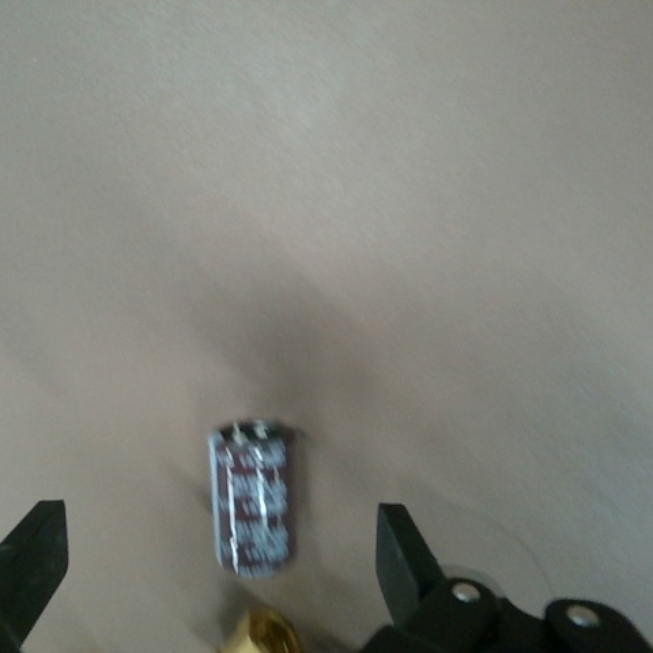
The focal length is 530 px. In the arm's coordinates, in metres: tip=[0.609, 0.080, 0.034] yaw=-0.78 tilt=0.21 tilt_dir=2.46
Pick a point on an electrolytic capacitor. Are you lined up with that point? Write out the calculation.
Electrolytic capacitor: pixel (248, 449)
Spot straight below the gripper: (232, 512)
Error right in the picture ~ 0.005 m
Error up in the picture ~ 0.022 m
Picture right, in the arm's axes = (cos(yaw), sin(yaw)) = (cos(-0.78), sin(-0.78)) = (0.711, -0.703)
Picture up, in the arm's axes = (-sin(yaw), cos(yaw)) = (0.703, 0.711)
Move = error right * picture right + error up * picture up = 0.005 * (0.711, -0.703) + 0.022 * (0.703, 0.711) = (0.019, 0.012) m
Target = tip + move = (0.609, 0.080) + (0.019, 0.012) = (0.628, 0.092) m
Distance to move = sqrt(0.019**2 + 0.012**2) = 0.022 m
Lined up (within 0.02 m)? 0.022 >= 0.02, so no
